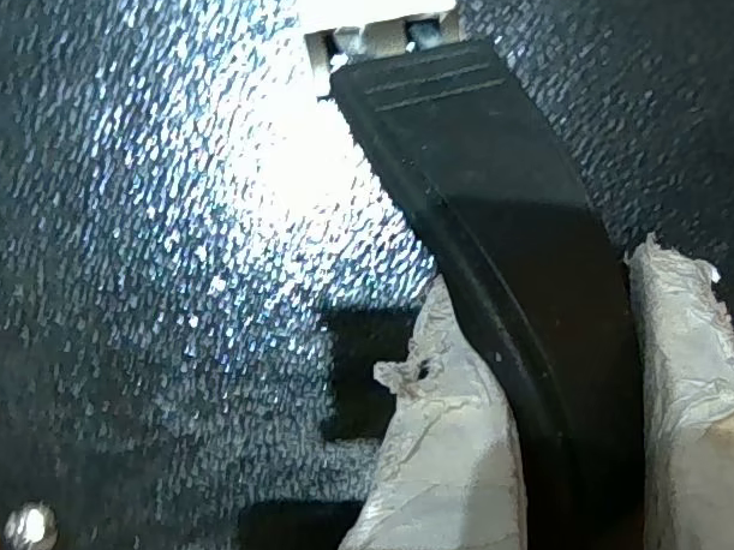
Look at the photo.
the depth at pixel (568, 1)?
About 12.2 cm.

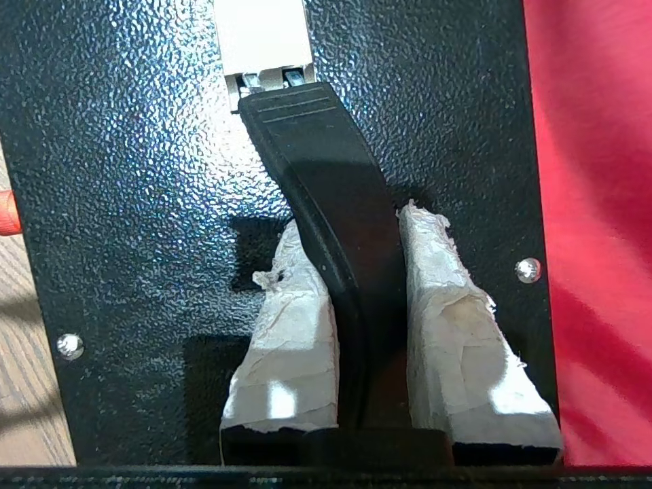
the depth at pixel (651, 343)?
About 19.0 cm.

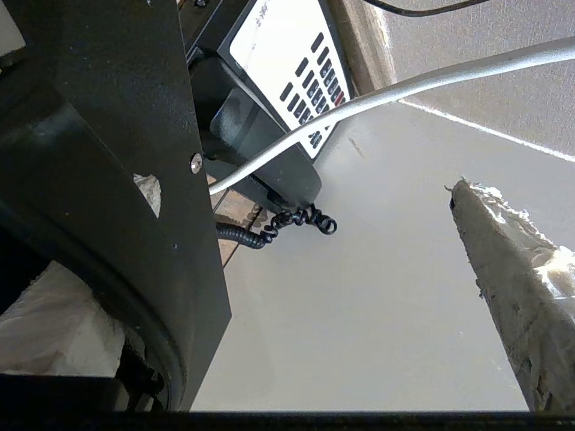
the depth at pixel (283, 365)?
About 37.3 cm.

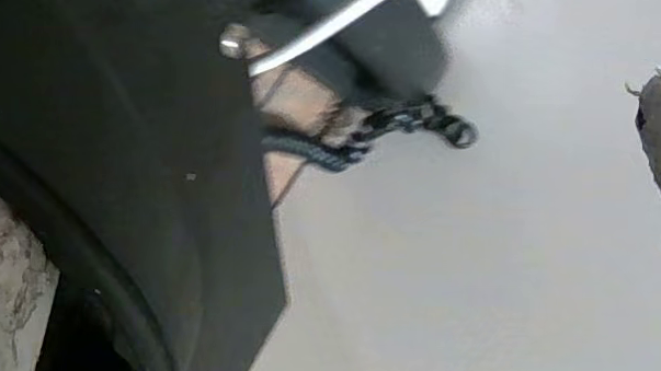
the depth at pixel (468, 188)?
About 40.9 cm.

